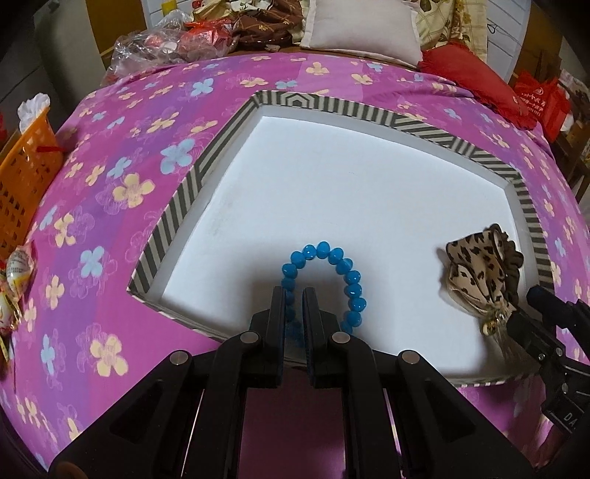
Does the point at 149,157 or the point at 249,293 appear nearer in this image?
the point at 249,293

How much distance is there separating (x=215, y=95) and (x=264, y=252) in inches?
10.86

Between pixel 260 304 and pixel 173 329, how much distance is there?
0.064 m

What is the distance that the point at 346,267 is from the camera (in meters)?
0.145

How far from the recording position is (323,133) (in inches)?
8.33

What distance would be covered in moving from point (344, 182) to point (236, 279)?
11.6cm

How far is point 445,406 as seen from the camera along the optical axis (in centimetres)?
4.3

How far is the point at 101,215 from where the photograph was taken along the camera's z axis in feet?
0.564

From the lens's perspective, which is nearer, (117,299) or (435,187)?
(117,299)

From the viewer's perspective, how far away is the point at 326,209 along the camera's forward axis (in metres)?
0.170

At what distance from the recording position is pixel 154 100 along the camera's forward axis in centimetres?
29.5

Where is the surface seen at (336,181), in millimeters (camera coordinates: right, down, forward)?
(37, -50, 183)

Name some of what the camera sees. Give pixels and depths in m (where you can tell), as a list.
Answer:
- blue bead bracelet (342,272)
- white floor (258,196): 0.176 m
- orange basket (21,177)

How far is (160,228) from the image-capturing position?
127mm

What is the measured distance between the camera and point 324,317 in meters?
0.095

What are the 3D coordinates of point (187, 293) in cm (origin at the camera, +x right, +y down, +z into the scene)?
(-7.1, 3.5, 14.0)

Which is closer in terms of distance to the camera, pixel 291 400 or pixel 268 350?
pixel 268 350

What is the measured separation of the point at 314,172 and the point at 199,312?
14.2cm
